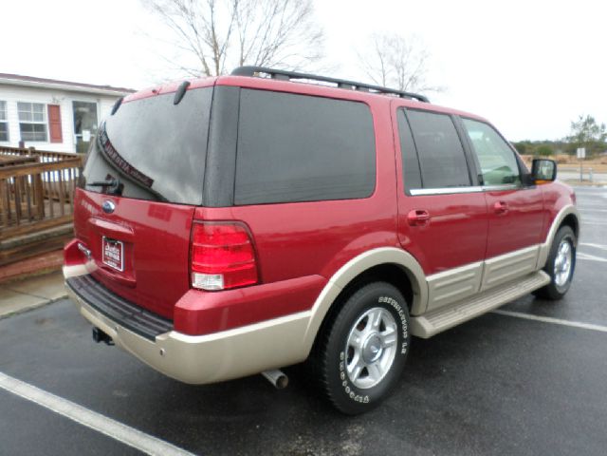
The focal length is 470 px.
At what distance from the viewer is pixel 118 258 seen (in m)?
2.65

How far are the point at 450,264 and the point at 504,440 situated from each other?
113 cm

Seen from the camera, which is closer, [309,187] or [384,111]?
[309,187]

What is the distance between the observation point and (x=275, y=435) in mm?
2605

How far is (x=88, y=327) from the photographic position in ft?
14.0

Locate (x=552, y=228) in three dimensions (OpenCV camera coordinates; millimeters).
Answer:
(2327, 4, 4363)

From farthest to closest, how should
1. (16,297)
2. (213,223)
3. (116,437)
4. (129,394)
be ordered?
(16,297), (129,394), (116,437), (213,223)

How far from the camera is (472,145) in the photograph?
11.9ft

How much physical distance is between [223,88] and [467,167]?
204 centimetres

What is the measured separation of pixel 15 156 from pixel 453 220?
28.9ft

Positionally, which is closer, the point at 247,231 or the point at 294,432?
the point at 247,231

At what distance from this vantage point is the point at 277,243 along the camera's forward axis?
227 centimetres

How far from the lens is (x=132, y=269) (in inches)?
100

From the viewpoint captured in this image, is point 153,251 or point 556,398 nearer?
point 153,251

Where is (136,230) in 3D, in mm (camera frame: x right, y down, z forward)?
(-875, 12, 2441)

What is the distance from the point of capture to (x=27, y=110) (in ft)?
48.4

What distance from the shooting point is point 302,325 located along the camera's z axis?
2373 mm

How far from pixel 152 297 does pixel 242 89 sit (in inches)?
45.6

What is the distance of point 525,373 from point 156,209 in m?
2.76

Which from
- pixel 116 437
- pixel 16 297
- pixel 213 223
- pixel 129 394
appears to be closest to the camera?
pixel 213 223

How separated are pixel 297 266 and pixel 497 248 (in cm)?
203

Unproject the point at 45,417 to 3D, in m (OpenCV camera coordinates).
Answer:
(-1.55, 1.14, 2.81)

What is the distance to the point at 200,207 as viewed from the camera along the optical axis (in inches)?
84.6
